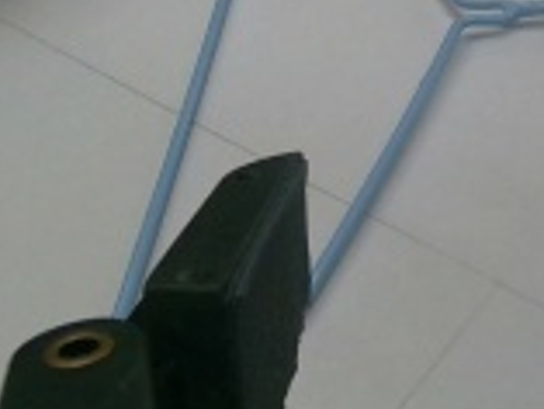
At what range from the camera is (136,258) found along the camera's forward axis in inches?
9.16

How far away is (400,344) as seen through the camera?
189 mm

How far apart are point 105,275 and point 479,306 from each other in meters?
0.109

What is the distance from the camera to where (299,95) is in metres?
0.264

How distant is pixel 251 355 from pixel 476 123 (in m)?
0.171

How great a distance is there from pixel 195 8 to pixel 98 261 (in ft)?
0.415

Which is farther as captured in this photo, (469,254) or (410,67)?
(410,67)

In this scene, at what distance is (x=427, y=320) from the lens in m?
0.191

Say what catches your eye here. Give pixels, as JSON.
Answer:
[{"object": "flat hanger", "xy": [490, 12]}]

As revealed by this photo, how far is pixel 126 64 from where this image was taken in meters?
0.302

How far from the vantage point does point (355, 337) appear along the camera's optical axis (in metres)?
0.195

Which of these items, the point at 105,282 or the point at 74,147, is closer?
the point at 105,282

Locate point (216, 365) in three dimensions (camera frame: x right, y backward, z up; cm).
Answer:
(-0.5, -7.6, -1.6)

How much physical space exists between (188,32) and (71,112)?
54 mm

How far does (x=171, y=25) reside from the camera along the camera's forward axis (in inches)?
12.29

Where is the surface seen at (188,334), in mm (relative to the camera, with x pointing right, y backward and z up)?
(-7, -76, -12)

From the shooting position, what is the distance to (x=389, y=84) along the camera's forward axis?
0.254 m

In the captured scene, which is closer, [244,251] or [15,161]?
[244,251]
